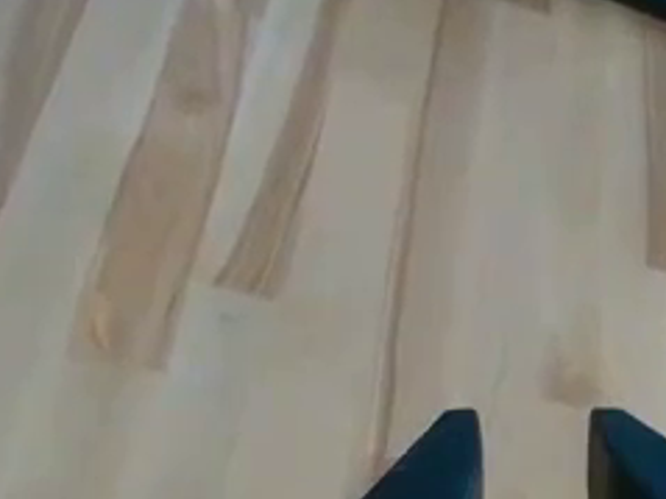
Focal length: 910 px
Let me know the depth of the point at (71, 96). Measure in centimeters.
About 46.9 cm.
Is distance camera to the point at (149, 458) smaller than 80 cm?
Yes.
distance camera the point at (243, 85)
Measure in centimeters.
About 49.7 cm.
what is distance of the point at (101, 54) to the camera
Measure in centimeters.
About 48.5 cm.
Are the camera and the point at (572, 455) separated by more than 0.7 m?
No.
